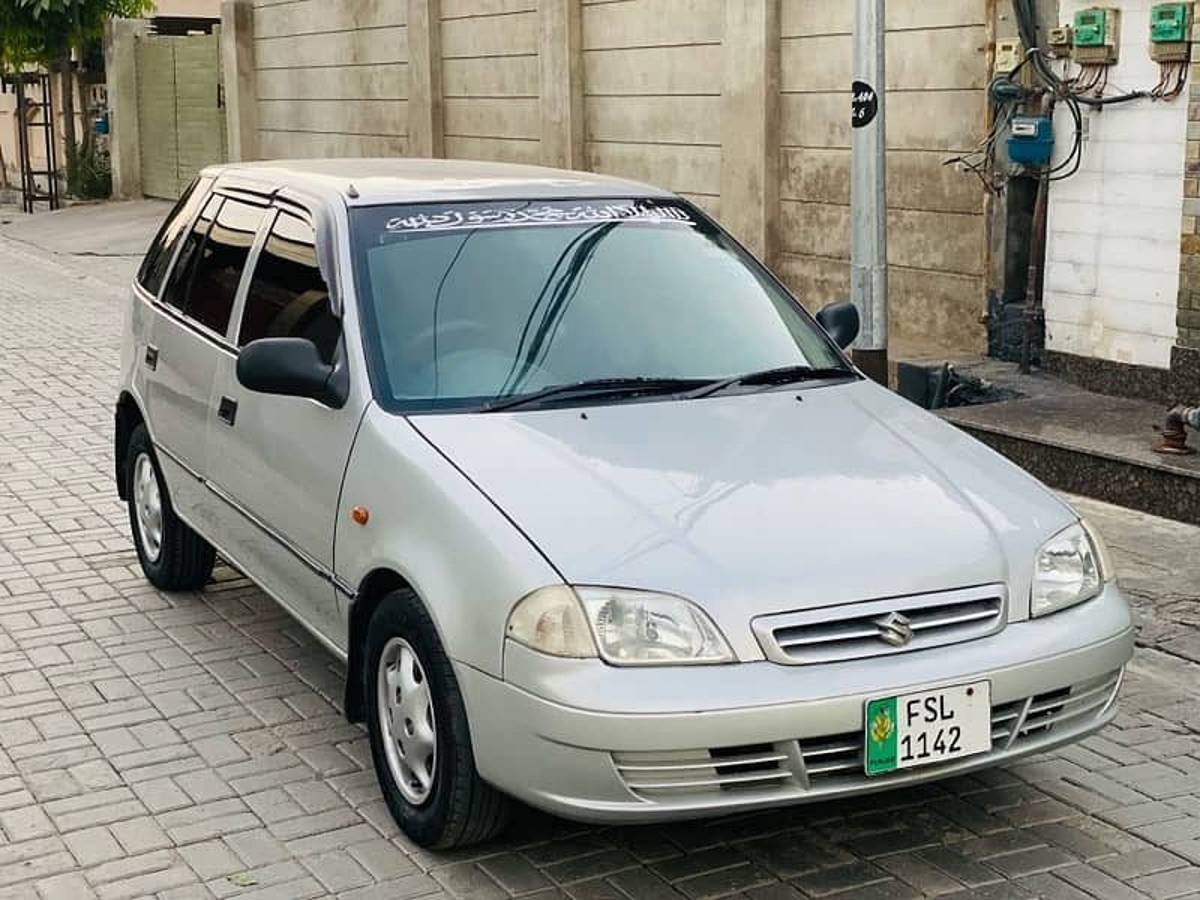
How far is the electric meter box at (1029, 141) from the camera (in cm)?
1000.8
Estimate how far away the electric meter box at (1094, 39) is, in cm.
945.3
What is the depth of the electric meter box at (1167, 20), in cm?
894.5
